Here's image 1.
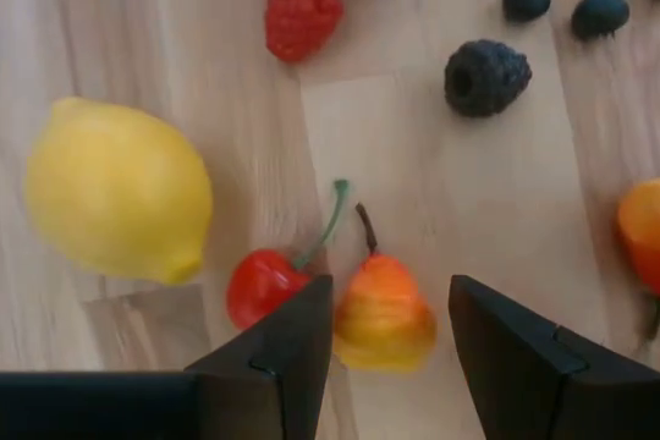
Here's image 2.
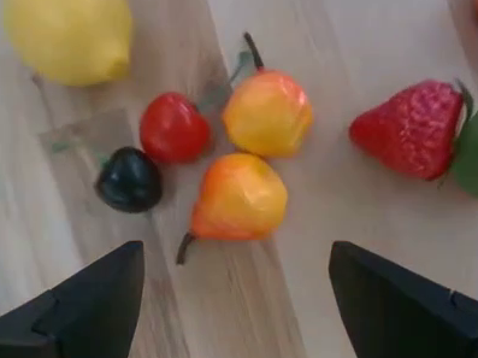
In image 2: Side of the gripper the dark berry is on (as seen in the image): left
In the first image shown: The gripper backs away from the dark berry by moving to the left.
